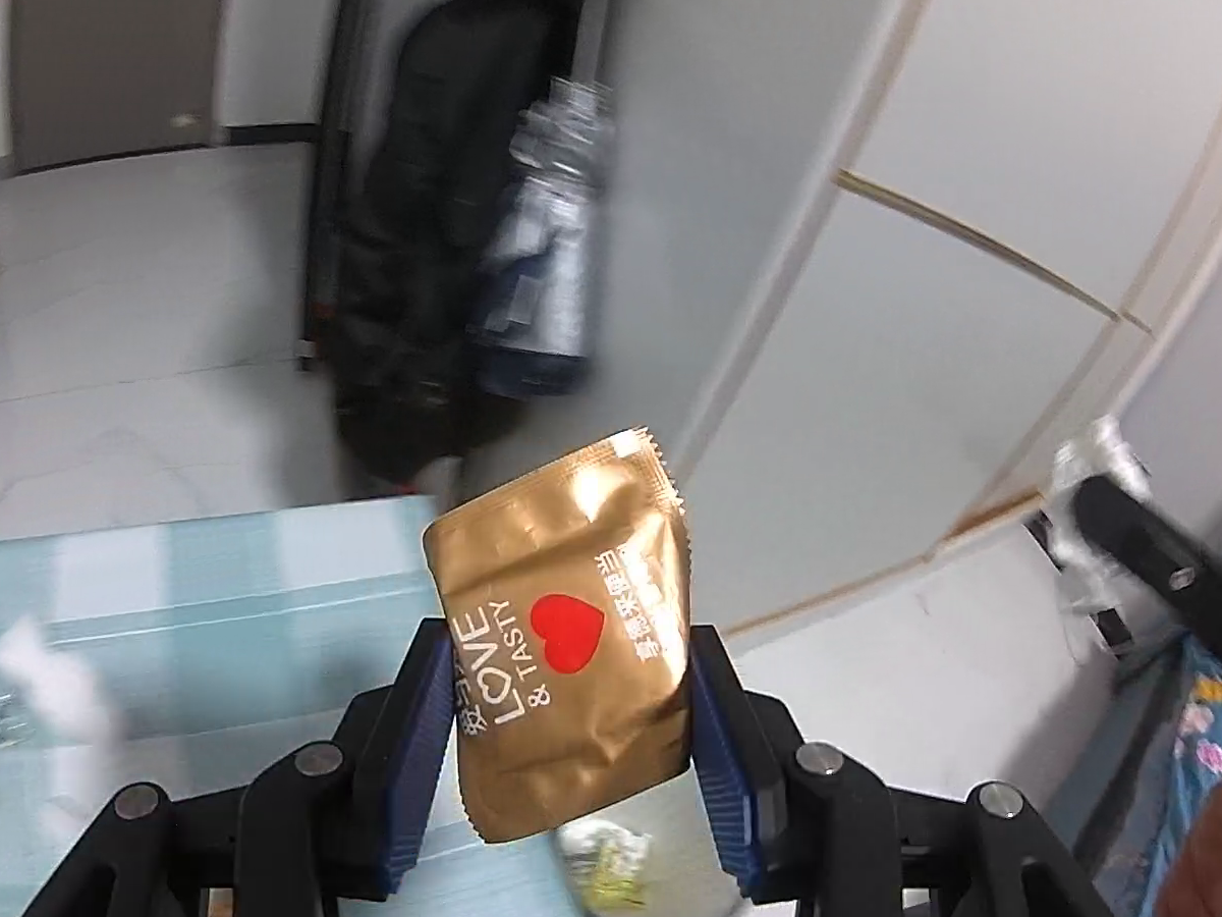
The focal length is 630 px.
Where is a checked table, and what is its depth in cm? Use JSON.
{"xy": [179, 609], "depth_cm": 29.0}
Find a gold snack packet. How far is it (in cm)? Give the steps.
Pixel: (566, 650)
Edge pixels: (545, 467), (595, 809)
Size in pixels = √((595 − 545)² + (809 − 467)²) = 346 px
Real size ≈ 6.4 cm
Distance from the camera = focal length × real size / size in pixels = 630 × 6.4 / 346 = 11.7 cm
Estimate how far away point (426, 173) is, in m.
0.366
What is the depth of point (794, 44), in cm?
24.4
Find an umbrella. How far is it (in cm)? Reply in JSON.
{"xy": [544, 261], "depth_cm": 38.8}
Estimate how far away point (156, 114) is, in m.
1.570
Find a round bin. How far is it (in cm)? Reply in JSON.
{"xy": [648, 874], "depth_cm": 56.7}
